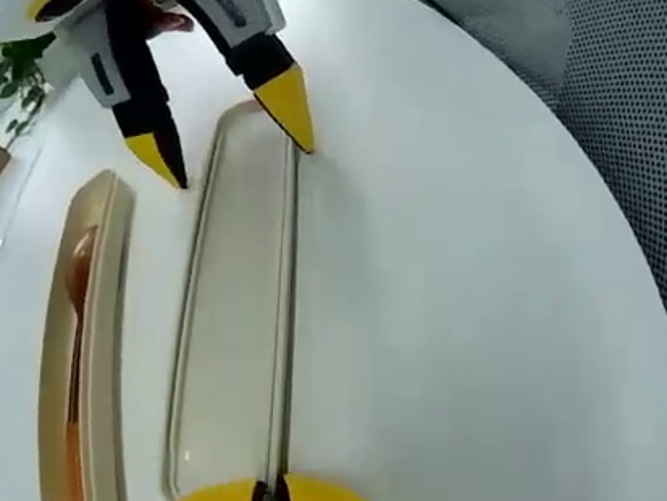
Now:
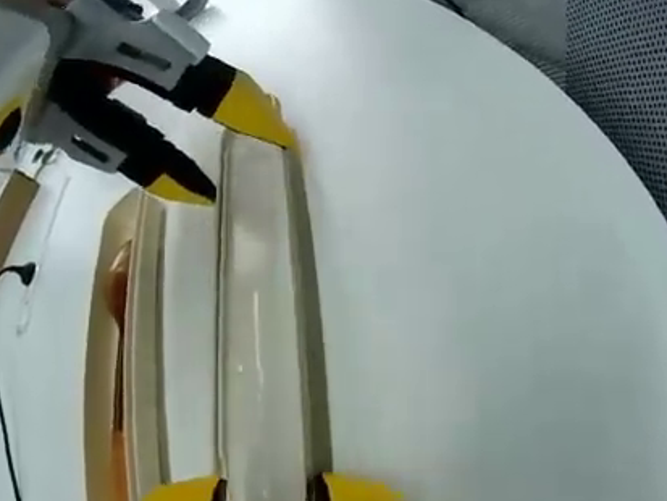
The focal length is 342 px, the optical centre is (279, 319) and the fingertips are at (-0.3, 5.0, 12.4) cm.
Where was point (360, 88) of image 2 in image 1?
[357, 86]
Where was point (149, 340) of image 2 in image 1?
[108, 329]
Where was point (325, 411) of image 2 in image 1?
[288, 411]
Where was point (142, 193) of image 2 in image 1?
[114, 175]
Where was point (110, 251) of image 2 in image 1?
[74, 234]
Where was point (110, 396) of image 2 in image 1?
[66, 384]
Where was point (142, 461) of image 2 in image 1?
[97, 453]
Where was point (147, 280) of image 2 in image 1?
[110, 268]
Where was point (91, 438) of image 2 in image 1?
[45, 426]
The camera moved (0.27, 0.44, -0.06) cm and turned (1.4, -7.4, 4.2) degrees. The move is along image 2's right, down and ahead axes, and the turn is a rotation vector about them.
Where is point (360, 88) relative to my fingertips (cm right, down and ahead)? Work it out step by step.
Same point in image 1: (357, 86)
Lens distortion: too large to triangulate
Estimated depth ≈ 17.4 cm
Right of the camera ≈ 5.1 cm
Down from the camera ≈ -14.5 cm
Offset = (right, down, depth) - fingertips = (5.1, -14.5, 17.4) - (-0.3, 5.0, 12.4) = (5.4, -19.5, 5.0) cm
Between the fingers? no
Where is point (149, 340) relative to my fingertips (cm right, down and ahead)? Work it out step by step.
Same point in image 1: (108, 329)
Lens distortion: too large to triangulate
Estimated depth ≈ 18.9 cm
Right of the camera ≈ -7.6 cm
Down from the camera ≈ 1.2 cm
Offset = (right, down, depth) - fingertips = (-7.6, 1.2, 18.9) - (-0.3, 5.0, 12.4) = (-7.3, -3.8, 6.5) cm
Between the fingers? no
